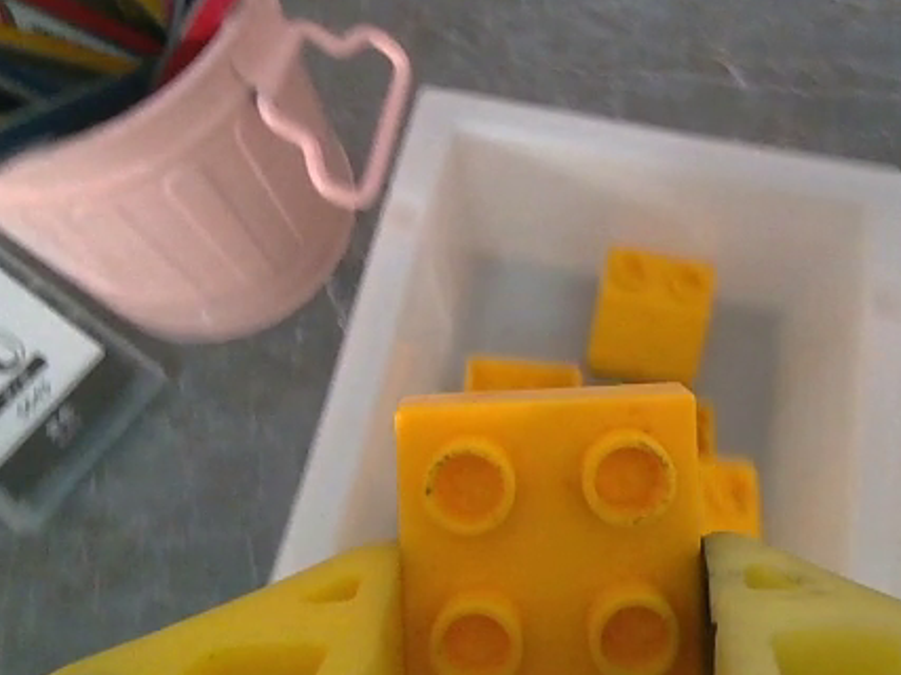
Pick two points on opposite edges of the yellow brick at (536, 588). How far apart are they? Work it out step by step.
Physical span ≈ 2.9 cm
Opposite edges: (404, 594), (701, 582)
Span in the image = √((701 − 404)² + (594 − 582)²) = 297 px
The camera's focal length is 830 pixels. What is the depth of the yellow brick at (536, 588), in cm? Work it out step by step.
Distance = focal length × physical span ÷ span in the image = 830 × 2.9 ÷ 297 = 8.1 cm
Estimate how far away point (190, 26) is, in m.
0.163
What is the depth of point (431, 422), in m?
0.081
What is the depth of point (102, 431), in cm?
23.8
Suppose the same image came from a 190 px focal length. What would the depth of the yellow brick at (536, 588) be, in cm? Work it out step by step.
Distance = focal length × physical span ÷ span in the image = 190 × 2.9 ÷ 297 = 1.9 cm
